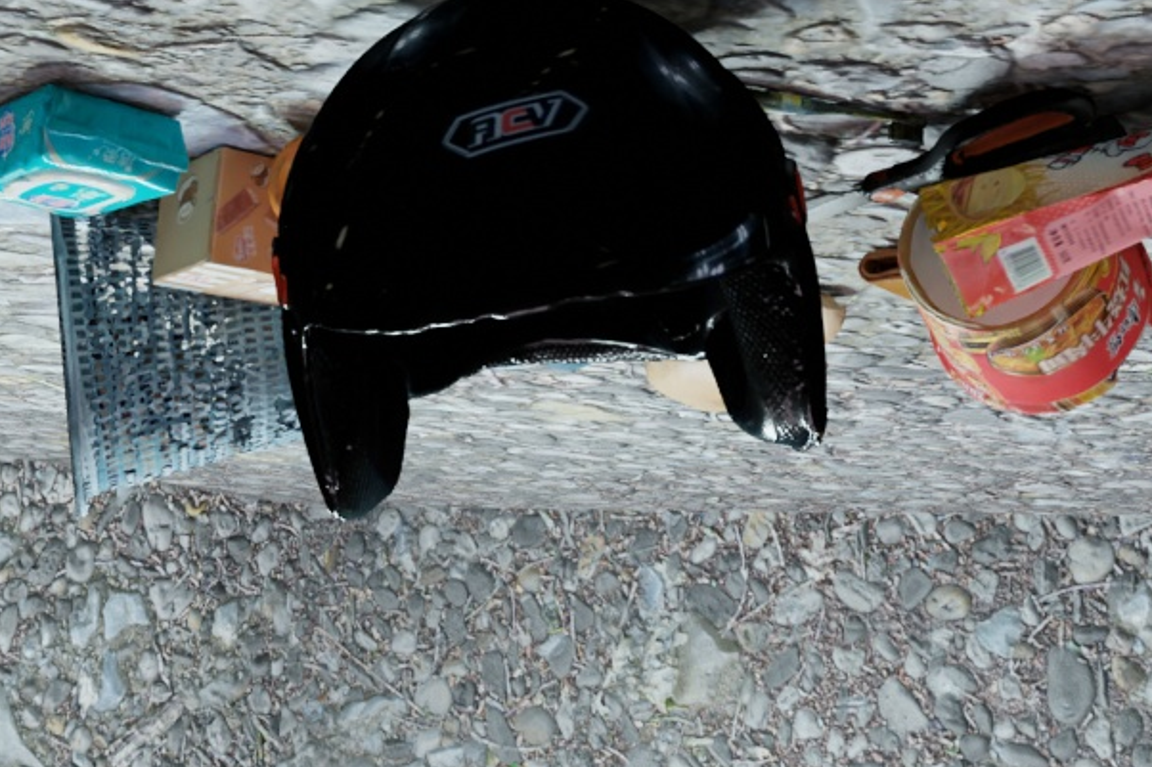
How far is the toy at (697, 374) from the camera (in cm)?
144.7
